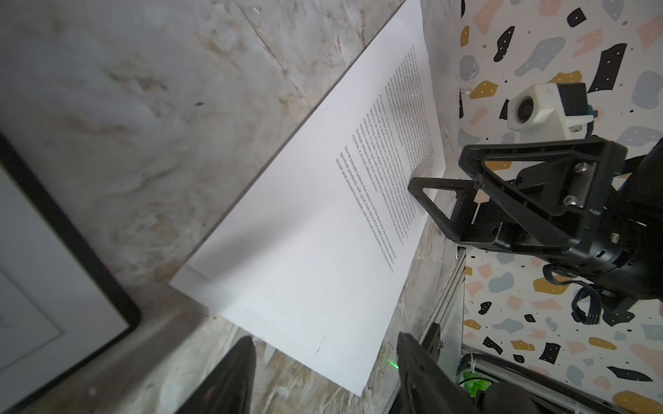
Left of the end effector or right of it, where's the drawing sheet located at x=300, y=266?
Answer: left
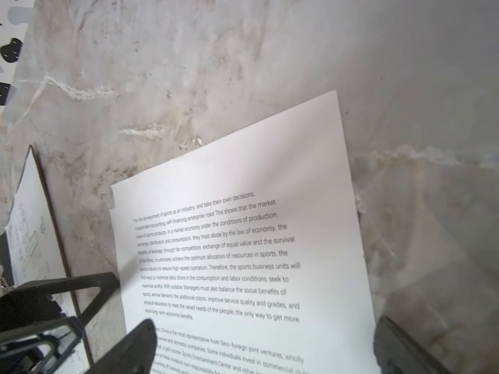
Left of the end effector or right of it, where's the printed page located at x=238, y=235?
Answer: left
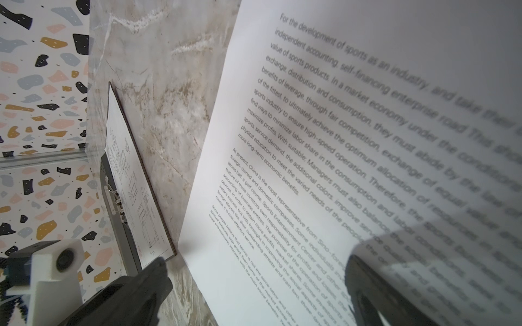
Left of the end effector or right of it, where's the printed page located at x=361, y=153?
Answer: right
